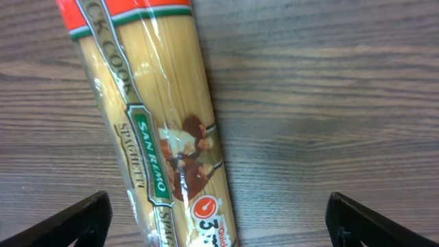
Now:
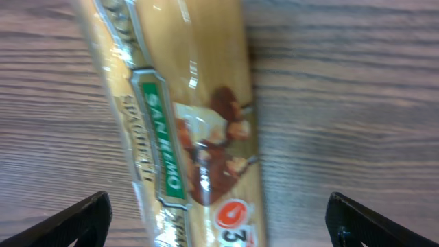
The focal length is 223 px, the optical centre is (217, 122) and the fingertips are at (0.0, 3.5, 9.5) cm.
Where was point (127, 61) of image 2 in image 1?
[124, 99]
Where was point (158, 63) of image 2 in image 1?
[145, 100]
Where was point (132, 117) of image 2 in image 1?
[127, 139]
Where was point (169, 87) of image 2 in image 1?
[154, 117]
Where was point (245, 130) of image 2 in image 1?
[210, 144]
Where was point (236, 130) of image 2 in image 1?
[204, 144]
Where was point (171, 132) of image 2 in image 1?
[156, 148]
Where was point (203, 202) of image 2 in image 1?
[183, 198]
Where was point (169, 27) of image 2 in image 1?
[152, 78]
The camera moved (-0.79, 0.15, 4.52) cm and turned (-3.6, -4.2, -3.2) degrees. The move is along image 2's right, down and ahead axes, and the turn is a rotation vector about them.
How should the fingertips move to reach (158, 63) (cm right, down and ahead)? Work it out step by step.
Match in image 1: (145, 100)
Lens distortion: small
With the camera's turn undone = (145, 100) rotated by (3.6, 4.2, 3.2) degrees = (164, 83)
Parallax in y = 83 - 63 = 20 px
Pixels from centre = 83 - 122 = -39 px
Depth = (focal length * move down - pixels from centre * move ahead) / parallax = (223 * 0.15 - (-39) * 4.52) / 20 = (33.45 - (-176.28)) / 20 = 209.73 / 20 = 10.5 cm
Right of the camera = (x - centre x) * depth / focal length = (158 - 217) * 10.5 / 223 = -2.8 cm
Down from the camera = (y - centre y) * depth / focal length = (63 - 122) * 10.5 / 223 = -2.8 cm
From the fingertips = (right, down, depth) - fingertips = (-2.8, -2.8, 10.5) - (0.0, 3.5, 9.5) = (-2.8, -6.3, 1.0) cm
Would closing now pinch that exact spot? no
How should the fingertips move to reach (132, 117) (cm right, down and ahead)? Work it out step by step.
Match in image 1: (127, 139)
Lens distortion: small
With the camera's turn undone = (127, 139) rotated by (3.6, 4.2, 3.2) degrees = (145, 120)
Parallax in x = 145 - 132 = 13 px
Pixels from centre = 145 - 217 = -72 px
Depth = (focal length * move right - pixels from centre * move ahead) / parallax = (223 * (-0.79) - (-72) * 4.52) / 13 = (-176.17 - (-325.44)) / 13 = 149.27 / 13 = 11.5 cm
Right of the camera = (x - centre x) * depth / focal length = (132 - 217) * 11.5 / 223 = -4.4 cm
Down from the camera = (y - centre y) * depth / focal length = (117 - 122) * 11.5 / 223 = -0.3 cm
From the fingertips = (right, down, depth) - fingertips = (-4.4, -0.3, 11.5) - (0.0, 3.5, 9.5) = (-4.4, -3.8, 2.0) cm
Would closing now pinch that exact spot? no
